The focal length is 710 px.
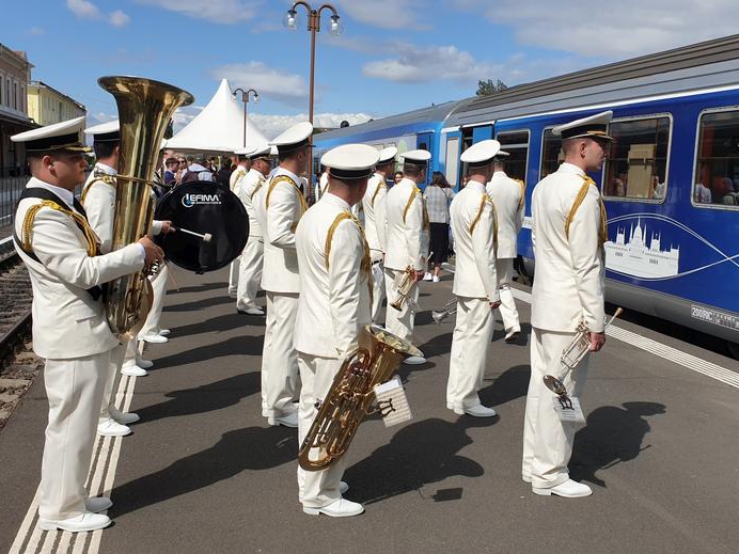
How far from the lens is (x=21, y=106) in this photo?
212ft

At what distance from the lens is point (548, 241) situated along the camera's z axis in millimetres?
4060

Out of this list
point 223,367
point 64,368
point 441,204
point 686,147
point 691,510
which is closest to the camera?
point 64,368

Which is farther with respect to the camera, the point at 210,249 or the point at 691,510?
the point at 210,249

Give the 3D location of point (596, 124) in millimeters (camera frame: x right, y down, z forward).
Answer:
(1284, -865, 4037)

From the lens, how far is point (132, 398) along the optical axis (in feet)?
18.4

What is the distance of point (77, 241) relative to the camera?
3278mm

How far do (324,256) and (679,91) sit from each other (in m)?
6.14

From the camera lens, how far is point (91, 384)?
11.2 feet

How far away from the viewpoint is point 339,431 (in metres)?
3.49

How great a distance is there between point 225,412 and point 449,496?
2029mm

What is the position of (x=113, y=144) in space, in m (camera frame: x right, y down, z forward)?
(-1.77, -0.92, 4.83)

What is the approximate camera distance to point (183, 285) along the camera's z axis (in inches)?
429

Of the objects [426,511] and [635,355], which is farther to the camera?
[635,355]

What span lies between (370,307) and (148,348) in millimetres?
4156

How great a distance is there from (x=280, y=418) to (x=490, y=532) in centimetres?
197

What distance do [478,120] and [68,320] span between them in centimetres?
1135

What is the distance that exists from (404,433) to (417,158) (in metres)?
3.01

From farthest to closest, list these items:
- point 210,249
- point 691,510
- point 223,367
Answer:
point 223,367 > point 210,249 > point 691,510

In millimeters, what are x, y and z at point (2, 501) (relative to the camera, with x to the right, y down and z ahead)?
(-1990, 1217, 3771)

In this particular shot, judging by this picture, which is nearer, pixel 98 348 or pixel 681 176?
pixel 98 348

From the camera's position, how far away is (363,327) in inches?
137

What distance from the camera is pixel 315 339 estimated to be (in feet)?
11.9
